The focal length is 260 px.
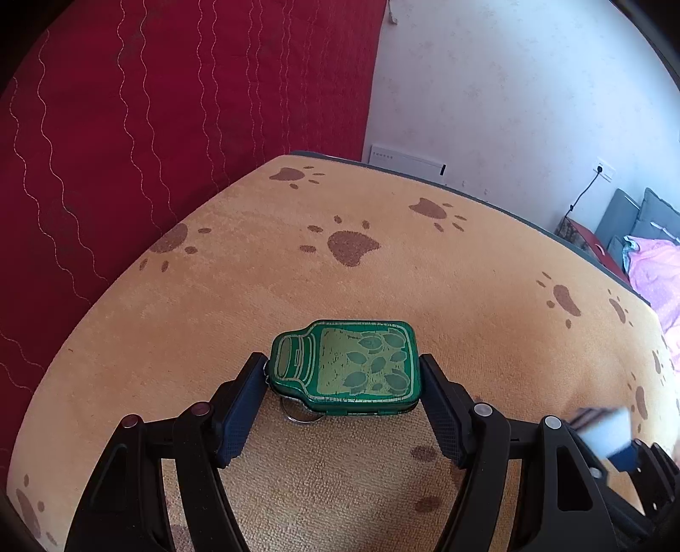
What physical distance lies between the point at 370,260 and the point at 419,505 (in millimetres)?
160

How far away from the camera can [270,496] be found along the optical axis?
84mm

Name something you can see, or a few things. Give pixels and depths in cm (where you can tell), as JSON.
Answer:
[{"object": "key ring", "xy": [298, 414]}, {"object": "orange paw-print blanket", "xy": [468, 272], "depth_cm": 19.5}, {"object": "white box", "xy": [606, 435]}]

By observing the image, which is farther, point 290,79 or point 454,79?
point 454,79

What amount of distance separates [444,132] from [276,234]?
4.170 feet

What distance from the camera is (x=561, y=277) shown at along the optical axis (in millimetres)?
212

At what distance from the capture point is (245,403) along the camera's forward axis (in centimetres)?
8.5

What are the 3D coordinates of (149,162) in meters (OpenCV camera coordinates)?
(-0.169, -0.112, 0.166)

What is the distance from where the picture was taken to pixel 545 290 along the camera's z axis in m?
0.194

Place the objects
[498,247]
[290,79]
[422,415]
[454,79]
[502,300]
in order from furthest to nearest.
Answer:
[454,79] > [290,79] > [498,247] > [502,300] > [422,415]

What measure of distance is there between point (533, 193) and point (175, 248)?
1555 millimetres

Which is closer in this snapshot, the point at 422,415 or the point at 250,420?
the point at 250,420

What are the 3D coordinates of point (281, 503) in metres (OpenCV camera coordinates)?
(-0.025, 0.092, 0.082)

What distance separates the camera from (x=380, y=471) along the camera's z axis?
97 millimetres

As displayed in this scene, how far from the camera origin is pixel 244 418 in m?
0.082

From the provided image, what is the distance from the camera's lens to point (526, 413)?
0.380 ft

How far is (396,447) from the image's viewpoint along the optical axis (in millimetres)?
105

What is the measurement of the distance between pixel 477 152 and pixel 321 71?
98.9 centimetres
